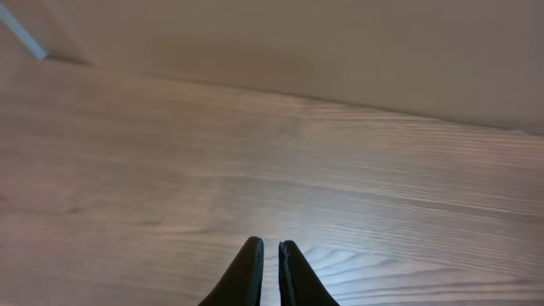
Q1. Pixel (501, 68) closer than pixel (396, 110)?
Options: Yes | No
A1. Yes

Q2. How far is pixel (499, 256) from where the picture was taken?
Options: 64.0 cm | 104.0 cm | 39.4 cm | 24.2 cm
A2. 39.4 cm

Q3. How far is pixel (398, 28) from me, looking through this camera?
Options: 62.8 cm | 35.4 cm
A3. 35.4 cm

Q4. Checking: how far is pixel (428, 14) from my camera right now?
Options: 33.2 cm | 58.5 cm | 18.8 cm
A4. 33.2 cm

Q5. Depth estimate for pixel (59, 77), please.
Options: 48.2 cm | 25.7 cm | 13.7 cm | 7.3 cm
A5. 48.2 cm

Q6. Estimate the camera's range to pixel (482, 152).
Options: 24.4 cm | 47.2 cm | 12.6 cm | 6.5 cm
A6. 47.2 cm

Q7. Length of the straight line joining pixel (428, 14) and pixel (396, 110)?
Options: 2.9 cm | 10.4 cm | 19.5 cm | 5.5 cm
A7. 19.5 cm

